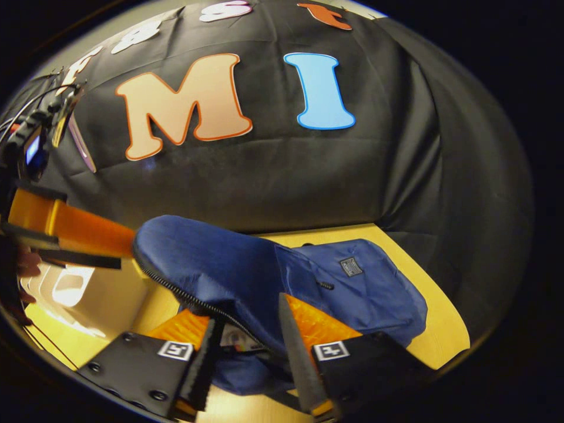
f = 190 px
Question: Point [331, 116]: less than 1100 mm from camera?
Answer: yes

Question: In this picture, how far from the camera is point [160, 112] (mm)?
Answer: 365

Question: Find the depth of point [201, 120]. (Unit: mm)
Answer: 410

